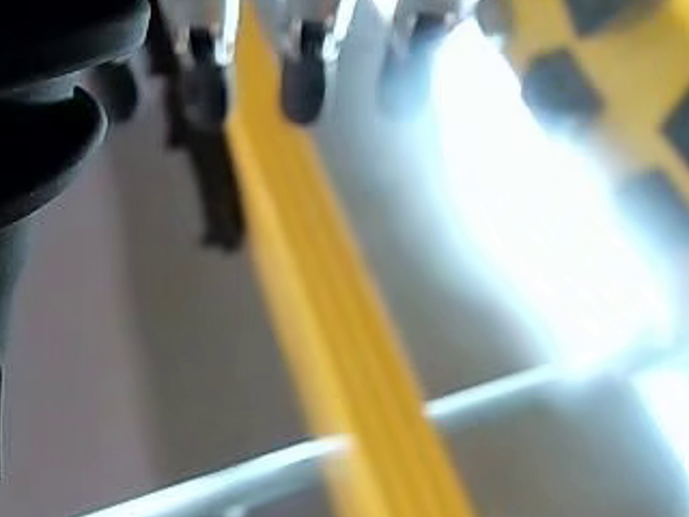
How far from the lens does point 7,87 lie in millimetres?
53

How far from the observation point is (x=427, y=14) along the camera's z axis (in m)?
0.153

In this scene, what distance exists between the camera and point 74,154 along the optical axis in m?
0.066

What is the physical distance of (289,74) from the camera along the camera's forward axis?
7.34 inches

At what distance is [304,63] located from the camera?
0.586 ft

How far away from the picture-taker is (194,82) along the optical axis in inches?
7.05

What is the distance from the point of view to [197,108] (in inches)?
7.51

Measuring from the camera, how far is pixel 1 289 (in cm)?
7.1

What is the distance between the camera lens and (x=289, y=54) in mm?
177
